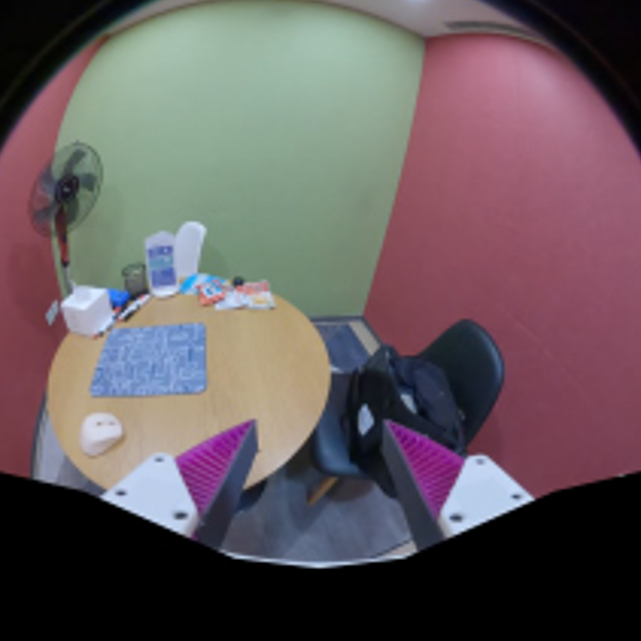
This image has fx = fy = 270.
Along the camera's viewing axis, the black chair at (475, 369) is 0.759 m out.
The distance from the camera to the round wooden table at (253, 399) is 0.521 m.
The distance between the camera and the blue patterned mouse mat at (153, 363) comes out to 0.529 m.
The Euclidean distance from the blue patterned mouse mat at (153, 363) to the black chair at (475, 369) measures 0.933 m.
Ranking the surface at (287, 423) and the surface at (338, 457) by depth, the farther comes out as the surface at (338, 457).
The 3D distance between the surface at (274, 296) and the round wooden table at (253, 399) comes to 0.440 m.
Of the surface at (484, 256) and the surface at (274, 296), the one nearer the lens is the surface at (274, 296).
